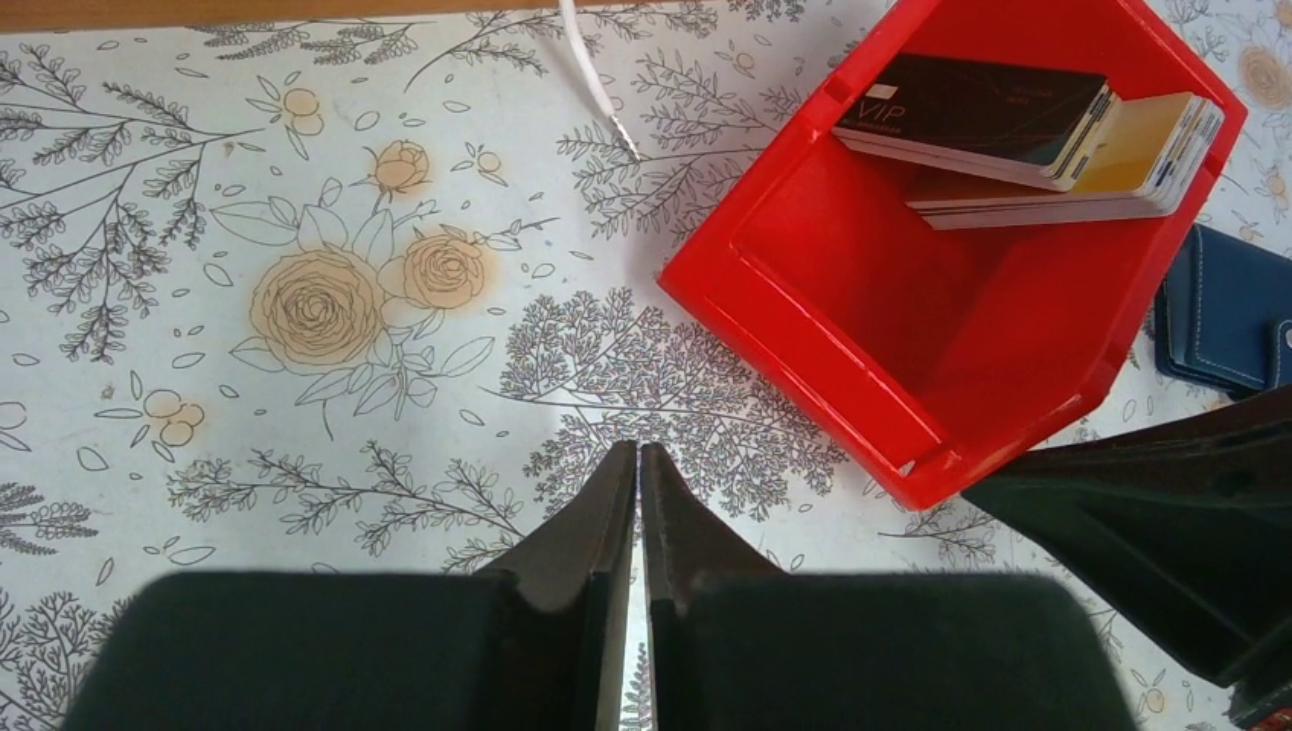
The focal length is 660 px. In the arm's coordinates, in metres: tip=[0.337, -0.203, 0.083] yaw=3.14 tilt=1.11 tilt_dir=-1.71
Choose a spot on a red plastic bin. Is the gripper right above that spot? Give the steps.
Red plastic bin: at (939, 338)
Going straight down, the gripper lands at: (580, 475)
Offset right in the image ≈ 0.147 m
Offset up in the image ≈ 0.058 m
Image right, in the arm's axes = (cos(yaw), sin(yaw)) = (cos(3.14), sin(3.14)) = (-1.000, 0.002)
Image up, in the arm's axes = (-sin(yaw), cos(yaw)) = (-0.002, -1.000)
Move = offset right × image right + offset up × image up = 0.147 × (-1.000, 0.002) + 0.058 × (-0.002, -1.000) = (-0.147, -0.058) m
New position = tip + move = (0.337, -0.203) + (-0.147, -0.058) = (0.190, -0.261) m
Distance to move = √((-0.147)² + (-0.058)²) = 0.158 m
Lined up (within 0.02 m)? 0.158 ≥ 0.02, so no
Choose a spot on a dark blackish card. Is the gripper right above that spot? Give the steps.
Dark blackish card: at (998, 110)
Going straight down, the gripper lands at: (580, 475)
Offset right in the image ≈ 0.145 m
Offset up in the image ≈ 0.134 m
Image right, in the arm's axes = (cos(yaw), sin(yaw)) = (cos(3.14), sin(3.14)) = (-1.000, 0.002)
Image up, in the arm's axes = (-sin(yaw), cos(yaw)) = (-0.002, -1.000)
Move = offset right × image right + offset up × image up = 0.145 × (-1.000, 0.002) + 0.134 × (-0.002, -1.000) = (-0.145, -0.134) m
New position = tip + move = (0.337, -0.203) + (-0.145, -0.134) = (0.192, -0.337) m
Distance to move = √((-0.145)² + (-0.134)²) = 0.197 m
Lined up (within 0.02 m)? 0.197 ≥ 0.02, so no
